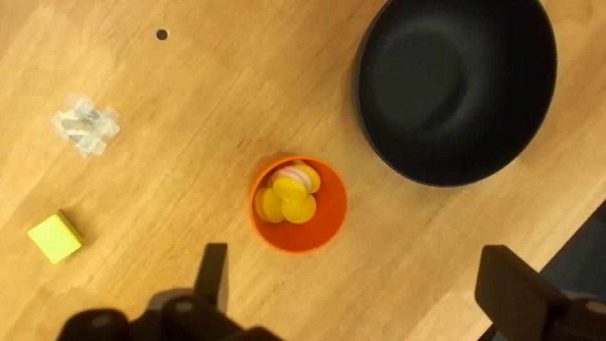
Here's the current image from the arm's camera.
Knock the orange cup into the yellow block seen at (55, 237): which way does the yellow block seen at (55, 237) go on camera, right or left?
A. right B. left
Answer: B.
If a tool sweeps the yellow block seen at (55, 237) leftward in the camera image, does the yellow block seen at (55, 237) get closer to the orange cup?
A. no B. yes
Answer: A.
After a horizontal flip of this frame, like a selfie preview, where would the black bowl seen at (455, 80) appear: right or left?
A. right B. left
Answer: B.
